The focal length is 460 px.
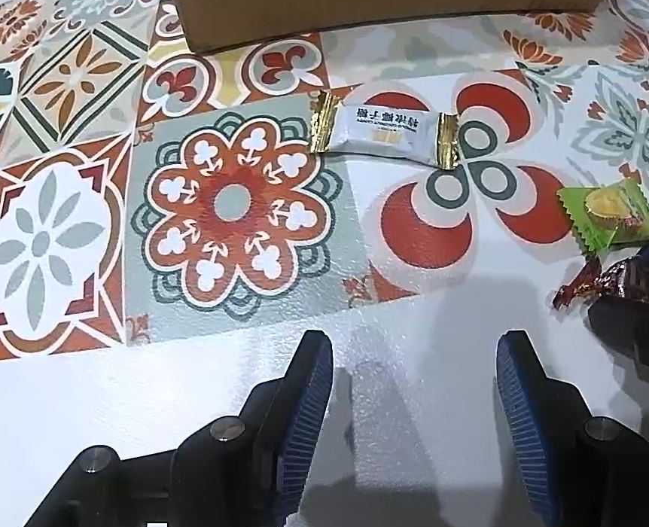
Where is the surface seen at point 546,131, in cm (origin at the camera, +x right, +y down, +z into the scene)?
(9.5, -5.7, 17.8)

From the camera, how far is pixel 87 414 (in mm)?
147

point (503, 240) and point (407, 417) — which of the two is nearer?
point (407, 417)

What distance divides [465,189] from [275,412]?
11.7 cm

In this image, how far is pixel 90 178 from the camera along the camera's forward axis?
187 millimetres

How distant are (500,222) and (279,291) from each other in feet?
0.276

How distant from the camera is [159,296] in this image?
162 mm

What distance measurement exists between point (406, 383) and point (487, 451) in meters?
0.034

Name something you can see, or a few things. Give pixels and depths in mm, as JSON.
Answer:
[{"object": "patterned tablecloth", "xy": [44, 241], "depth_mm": 176}]

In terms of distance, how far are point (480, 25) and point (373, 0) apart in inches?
2.37

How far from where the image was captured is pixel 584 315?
145 millimetres

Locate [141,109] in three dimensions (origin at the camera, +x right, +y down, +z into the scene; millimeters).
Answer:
(-89, -70, 200)

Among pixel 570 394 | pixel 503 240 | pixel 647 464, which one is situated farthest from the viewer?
pixel 503 240

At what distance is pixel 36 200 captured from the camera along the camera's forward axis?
0.185 metres

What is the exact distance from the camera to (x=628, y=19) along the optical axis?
0.687 ft

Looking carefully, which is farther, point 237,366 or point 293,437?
point 237,366

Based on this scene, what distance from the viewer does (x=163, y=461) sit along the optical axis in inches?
3.26
